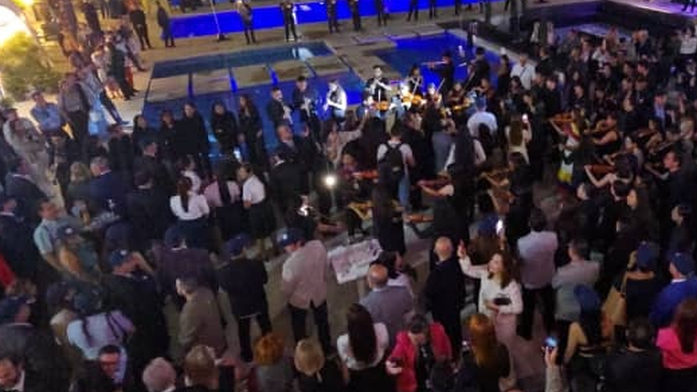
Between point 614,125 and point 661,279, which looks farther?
point 614,125

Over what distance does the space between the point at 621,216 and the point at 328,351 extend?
296cm

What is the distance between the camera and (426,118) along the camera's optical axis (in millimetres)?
7517

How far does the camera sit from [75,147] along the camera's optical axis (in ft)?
30.4

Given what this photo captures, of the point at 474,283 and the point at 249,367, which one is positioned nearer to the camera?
the point at 249,367

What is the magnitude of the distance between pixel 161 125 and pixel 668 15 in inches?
566

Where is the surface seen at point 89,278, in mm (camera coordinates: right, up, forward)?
(-2058, -654, 5373)

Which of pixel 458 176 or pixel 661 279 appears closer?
pixel 661 279

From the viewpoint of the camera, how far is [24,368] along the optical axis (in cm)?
442

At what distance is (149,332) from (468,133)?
12.3 ft

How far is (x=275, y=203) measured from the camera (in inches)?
341

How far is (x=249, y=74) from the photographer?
1684 cm

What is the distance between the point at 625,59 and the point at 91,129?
30.6ft

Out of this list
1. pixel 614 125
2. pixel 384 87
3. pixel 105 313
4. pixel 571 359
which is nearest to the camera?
pixel 571 359

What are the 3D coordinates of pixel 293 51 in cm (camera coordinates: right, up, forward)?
(-156, 445, 1823)

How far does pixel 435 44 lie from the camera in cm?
1779

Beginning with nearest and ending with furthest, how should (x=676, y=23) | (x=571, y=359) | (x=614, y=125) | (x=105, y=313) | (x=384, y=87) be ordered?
(x=571, y=359) < (x=105, y=313) < (x=614, y=125) < (x=384, y=87) < (x=676, y=23)

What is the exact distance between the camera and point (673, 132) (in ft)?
21.6

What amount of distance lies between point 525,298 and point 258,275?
7.71 ft

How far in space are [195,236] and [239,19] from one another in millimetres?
17620

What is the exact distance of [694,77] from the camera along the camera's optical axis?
861 centimetres

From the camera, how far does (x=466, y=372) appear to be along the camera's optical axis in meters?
3.32

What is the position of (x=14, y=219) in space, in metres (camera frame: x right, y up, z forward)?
(-3.21, -0.20, 6.57)
